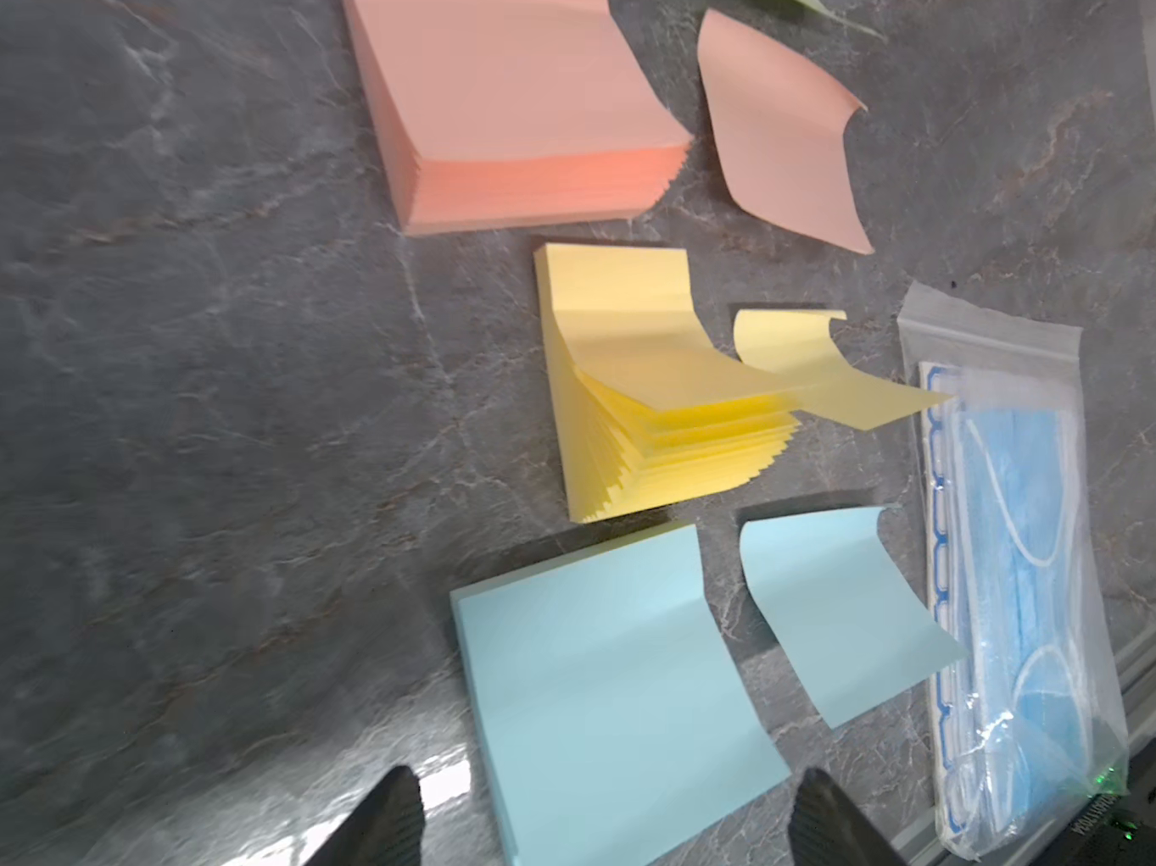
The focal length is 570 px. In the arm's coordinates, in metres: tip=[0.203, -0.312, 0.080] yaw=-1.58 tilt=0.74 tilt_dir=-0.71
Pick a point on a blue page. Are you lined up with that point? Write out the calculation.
Blue page: at (627, 746)
Spot straight below the gripper: (481, 703)
Error right in the image ≈ 0.037 m
Error up in the image ≈ -0.014 m
Image right, in the arm's axes = (cos(yaw), sin(yaw)) = (cos(-1.58), sin(-1.58)) = (-0.009, -1.000)
Image up, in the arm's axes = (-sin(yaw), cos(yaw)) = (1.000, -0.009)
Move = error right · image right + error up · image up = 0.037 · (-0.009, -1.000) + (-0.014) · (1.000, -0.009) = (-0.014, -0.037) m
Target = tip + move = (0.203, -0.312) + (-0.014, -0.037) = (0.189, -0.349) m
Distance to move = √((-0.014)² + (-0.037)²) = 0.040 m
Lined up (within 0.02 m)? 0.040 ≥ 0.02, so no
